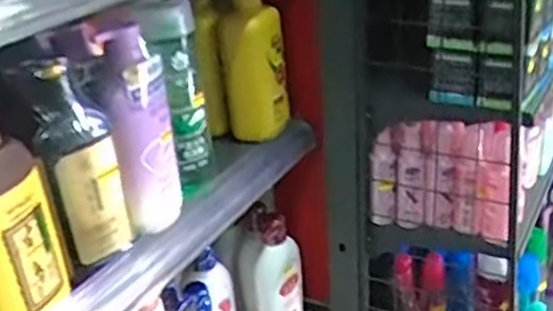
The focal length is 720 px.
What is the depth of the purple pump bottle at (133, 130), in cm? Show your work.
Edges: (119, 27), (156, 232)
Physical size ~ 20.6 cm
Size in the image = sqrt((156 - 119)**2 + (232 - 27)**2) = 208 px
Depth = focal length * physical size / size in the image = 720 * 20.6 / 208 = 71.3 cm
